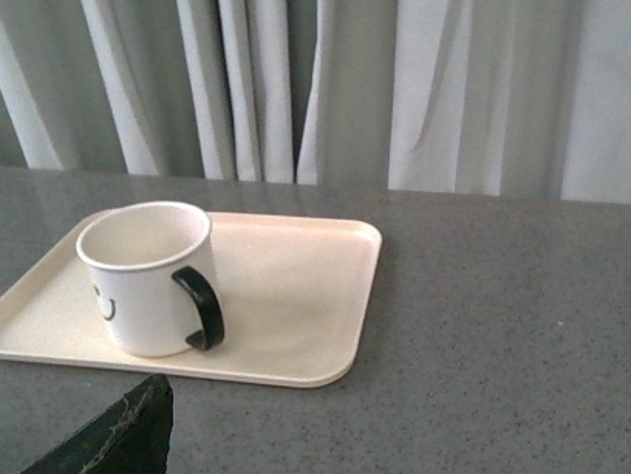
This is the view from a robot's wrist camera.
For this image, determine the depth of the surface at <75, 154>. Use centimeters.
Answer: The depth of the surface at <75, 154> is 80.4 cm.
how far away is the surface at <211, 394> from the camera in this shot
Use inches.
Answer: The range from the camera to the surface at <211, 394> is 17.1 in.
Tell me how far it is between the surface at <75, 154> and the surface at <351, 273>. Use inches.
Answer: Straight-line distance, the surface at <75, 154> to the surface at <351, 273>: 17.2 in.
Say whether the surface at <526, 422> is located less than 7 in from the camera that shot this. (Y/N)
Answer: N
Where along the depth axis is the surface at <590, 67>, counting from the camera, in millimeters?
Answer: In camera coordinates, the surface at <590, 67> has a depth of 561 mm.
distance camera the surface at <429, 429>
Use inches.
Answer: The surface at <429, 429> has a depth from the camera of 15.4 in.
